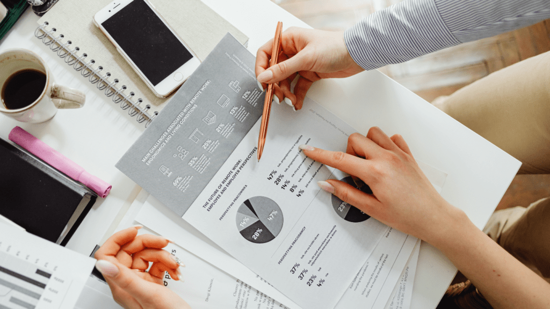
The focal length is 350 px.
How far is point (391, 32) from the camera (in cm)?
41.4
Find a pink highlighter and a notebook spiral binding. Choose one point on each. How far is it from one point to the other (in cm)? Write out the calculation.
Pink highlighter: at (58, 160), depth ≈ 40.4 cm
Notebook spiral binding: at (95, 74), depth ≈ 42.9 cm
Offset in the image plane ≈ 10.9 cm
Depth offset = 42.9 − 40.4 = 2.5 cm
Distance = √(offset in the image plane² + depth offset²) = √(10.9² + 2.5²) = 11.2 cm
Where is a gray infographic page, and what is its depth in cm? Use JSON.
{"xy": [197, 127], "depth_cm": 41.5}
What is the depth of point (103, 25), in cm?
42.4
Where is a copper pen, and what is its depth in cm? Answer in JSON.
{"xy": [270, 90], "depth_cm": 41.3}
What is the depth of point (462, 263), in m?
0.41
